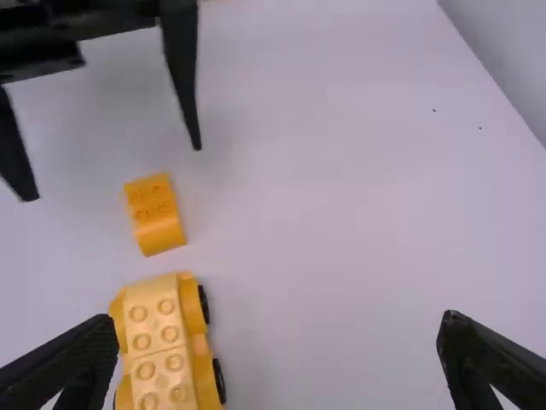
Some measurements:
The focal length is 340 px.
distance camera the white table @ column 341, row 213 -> 27.4 cm
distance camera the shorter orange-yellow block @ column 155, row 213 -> 23.8 cm
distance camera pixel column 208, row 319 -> 22.5 cm
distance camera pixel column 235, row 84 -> 32.2 cm
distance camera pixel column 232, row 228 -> 26.1 cm
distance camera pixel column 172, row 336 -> 18.8 cm
